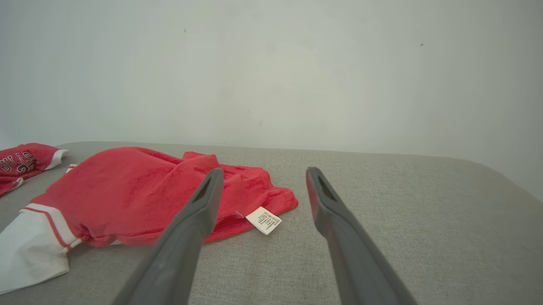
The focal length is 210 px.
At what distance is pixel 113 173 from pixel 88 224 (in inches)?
2.11

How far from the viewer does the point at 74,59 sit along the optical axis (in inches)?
24.18

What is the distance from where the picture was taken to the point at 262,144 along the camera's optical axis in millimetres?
638

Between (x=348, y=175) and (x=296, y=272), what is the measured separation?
19.1 centimetres

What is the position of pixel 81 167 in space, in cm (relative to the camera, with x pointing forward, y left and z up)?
(22.2, 20.8, -1.8)

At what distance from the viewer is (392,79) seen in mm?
505

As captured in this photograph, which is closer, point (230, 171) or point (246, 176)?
point (246, 176)

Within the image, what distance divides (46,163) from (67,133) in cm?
53.8

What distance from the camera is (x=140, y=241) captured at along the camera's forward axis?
0.615 ft

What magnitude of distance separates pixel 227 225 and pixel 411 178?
29.7cm

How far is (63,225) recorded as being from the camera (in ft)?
0.681

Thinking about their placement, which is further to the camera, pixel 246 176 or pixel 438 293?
pixel 246 176

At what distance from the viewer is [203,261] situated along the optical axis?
0.680ft

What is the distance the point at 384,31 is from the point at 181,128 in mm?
608

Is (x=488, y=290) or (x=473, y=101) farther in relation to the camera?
(x=473, y=101)

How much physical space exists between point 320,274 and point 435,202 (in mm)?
203

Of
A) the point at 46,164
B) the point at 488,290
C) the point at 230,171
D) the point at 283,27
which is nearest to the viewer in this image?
the point at 488,290

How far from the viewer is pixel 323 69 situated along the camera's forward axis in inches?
20.43

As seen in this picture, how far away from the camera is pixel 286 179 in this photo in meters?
0.327

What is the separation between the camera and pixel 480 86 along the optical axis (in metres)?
0.479

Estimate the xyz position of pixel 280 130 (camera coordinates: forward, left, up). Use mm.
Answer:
(610, -29, 60)

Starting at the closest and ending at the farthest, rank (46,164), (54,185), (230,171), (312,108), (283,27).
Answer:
(54,185) < (230,171) < (46,164) < (283,27) < (312,108)

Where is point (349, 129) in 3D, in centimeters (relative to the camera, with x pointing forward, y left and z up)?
(57.7, -21.9, 6.1)
